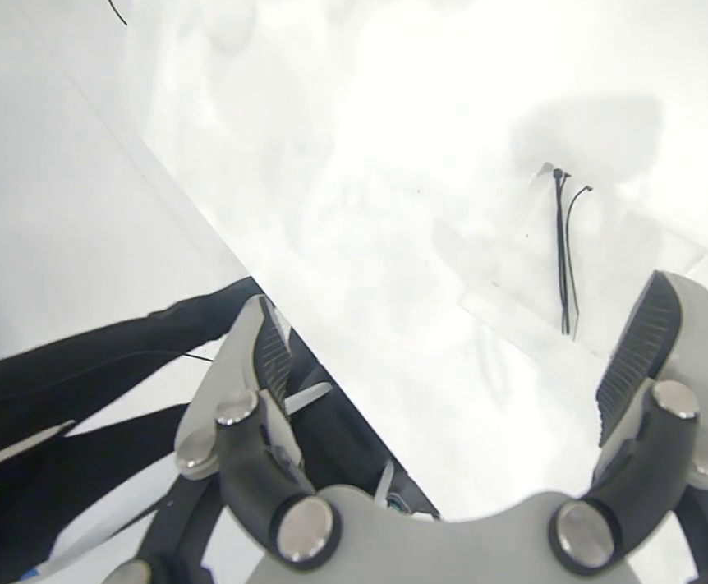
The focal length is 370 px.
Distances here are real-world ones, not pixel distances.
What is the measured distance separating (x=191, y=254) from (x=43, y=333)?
2.028m

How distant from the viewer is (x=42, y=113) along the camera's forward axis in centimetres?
224.4

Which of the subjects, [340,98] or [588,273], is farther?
[340,98]

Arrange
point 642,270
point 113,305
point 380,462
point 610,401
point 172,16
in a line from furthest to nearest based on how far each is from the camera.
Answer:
point 113,305, point 380,462, point 172,16, point 642,270, point 610,401

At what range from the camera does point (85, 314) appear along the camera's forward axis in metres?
2.757

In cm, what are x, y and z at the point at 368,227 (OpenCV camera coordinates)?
(1.4, -4.8, 27.2)

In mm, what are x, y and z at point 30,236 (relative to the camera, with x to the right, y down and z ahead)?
(-1908, -367, 2848)

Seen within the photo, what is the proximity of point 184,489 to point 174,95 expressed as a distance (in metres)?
0.365

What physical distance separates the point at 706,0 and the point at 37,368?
3.313 ft

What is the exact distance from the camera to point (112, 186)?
207.2 centimetres

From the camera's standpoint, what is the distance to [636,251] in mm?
160

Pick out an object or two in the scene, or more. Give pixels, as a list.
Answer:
- clear plastic sheet (630, 260)

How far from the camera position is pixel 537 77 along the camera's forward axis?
0.552 feet

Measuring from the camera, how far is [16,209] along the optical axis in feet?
9.310

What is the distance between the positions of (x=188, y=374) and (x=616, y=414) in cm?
223.9

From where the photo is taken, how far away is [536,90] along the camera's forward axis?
17.0 cm

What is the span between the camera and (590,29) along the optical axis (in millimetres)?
146

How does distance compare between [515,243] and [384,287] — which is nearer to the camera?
[515,243]
